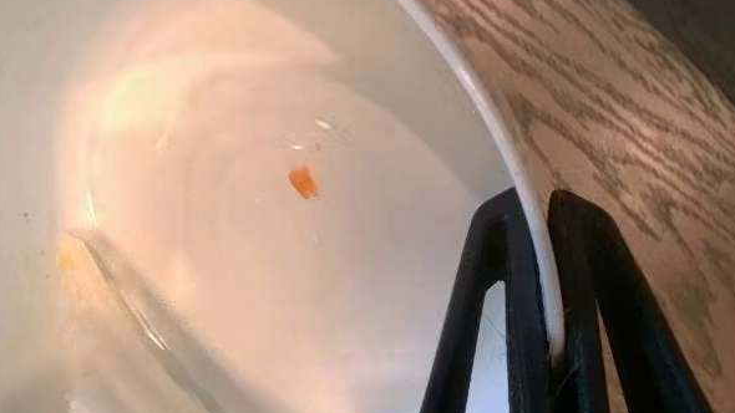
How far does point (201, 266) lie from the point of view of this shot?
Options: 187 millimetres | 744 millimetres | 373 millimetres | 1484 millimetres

187 millimetres

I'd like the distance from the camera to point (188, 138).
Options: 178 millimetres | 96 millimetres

178 millimetres

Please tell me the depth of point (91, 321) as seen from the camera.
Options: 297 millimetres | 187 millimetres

187 millimetres

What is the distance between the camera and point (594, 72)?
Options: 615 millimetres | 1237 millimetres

615 millimetres

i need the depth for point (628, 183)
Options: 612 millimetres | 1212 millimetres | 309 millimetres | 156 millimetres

612 millimetres

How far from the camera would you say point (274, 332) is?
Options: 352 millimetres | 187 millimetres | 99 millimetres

187 millimetres

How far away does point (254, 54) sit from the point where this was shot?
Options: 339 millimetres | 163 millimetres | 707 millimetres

163 millimetres

